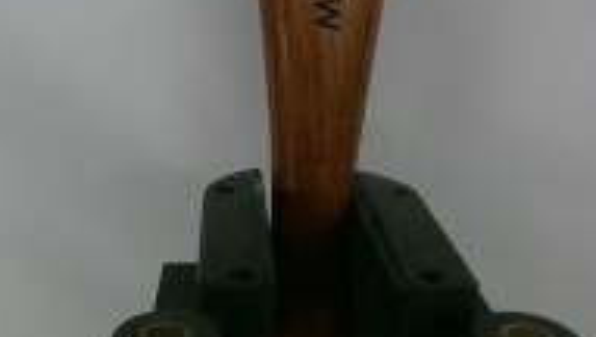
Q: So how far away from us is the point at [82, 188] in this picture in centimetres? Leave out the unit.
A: 13.2
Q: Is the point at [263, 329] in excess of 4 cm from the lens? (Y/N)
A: Y
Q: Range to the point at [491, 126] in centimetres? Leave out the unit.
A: 13.0
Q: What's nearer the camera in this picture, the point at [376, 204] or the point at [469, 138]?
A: point at [376, 204]
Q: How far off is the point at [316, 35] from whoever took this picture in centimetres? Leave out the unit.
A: 8.4
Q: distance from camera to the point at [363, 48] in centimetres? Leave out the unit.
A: 8.6
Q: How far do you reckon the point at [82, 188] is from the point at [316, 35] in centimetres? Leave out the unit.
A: 6.9
